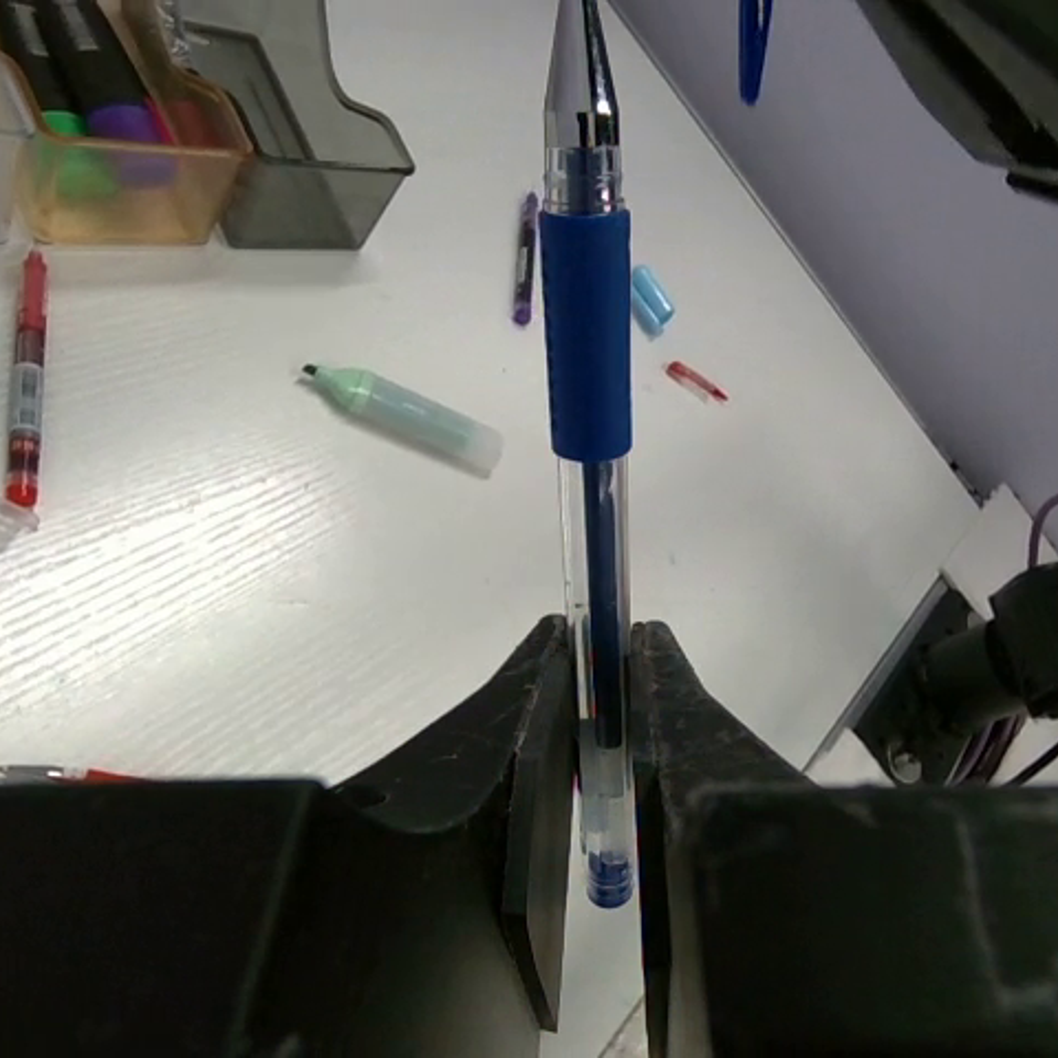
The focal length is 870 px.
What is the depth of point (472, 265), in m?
0.513
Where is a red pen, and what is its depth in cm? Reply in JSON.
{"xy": [25, 375], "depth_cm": 32.5}
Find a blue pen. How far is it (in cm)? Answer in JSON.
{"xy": [585, 309], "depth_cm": 9.6}
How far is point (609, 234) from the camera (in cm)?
9.3
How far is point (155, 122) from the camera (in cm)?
38.5
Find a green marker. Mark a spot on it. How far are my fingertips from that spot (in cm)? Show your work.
Where the fingertips would meet: at (605, 635), depth ≈ 14.9 cm
Green marker: at (402, 422), depth ≈ 42.0 cm
Ahead = object depth - fingertip depth = 42.0 - 14.9 = 27.1 cm
Right of the fingertips ≈ -11.0 cm
Down from the fingertips ≈ -7.4 cm
Total distance = √(ahead² + right² + down²) = √(27.1² + (-11.0)² + (-7.4)²) = 30.2 cm
